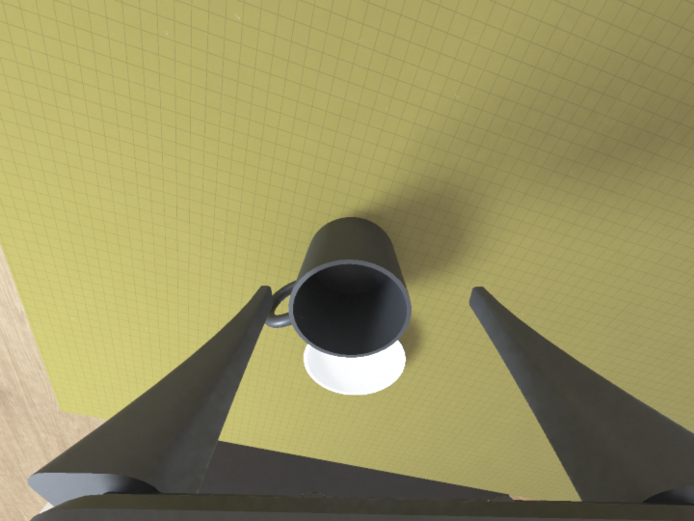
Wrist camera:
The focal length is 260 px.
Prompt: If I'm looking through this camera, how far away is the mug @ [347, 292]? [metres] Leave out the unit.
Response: 0.260

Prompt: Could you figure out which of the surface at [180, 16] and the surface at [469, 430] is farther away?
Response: surface at [469, 430]

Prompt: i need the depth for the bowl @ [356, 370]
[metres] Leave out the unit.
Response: 0.307

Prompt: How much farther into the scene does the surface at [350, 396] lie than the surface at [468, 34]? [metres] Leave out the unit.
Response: 0.171

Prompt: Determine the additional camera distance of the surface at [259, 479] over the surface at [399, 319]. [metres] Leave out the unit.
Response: 0.383

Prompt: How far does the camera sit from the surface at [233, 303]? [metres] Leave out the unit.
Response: 0.275

